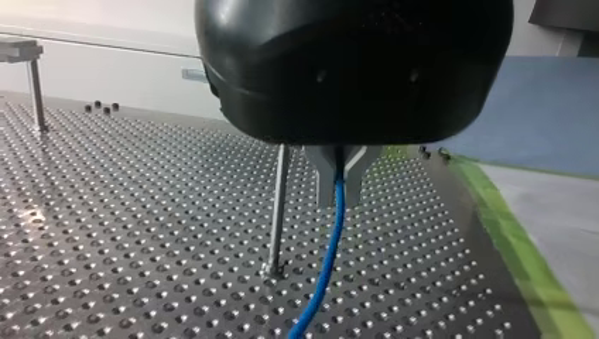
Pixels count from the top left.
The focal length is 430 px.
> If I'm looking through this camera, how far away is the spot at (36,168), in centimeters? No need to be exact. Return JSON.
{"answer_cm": 45}
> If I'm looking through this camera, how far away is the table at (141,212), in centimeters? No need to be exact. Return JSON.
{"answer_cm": 39}
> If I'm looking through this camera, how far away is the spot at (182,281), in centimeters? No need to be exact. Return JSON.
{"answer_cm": 31}
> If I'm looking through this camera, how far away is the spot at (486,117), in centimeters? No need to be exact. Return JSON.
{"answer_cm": 89}
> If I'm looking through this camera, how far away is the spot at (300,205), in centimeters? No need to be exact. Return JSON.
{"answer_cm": 45}
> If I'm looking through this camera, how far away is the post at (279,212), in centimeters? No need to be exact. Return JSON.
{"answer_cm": 31}
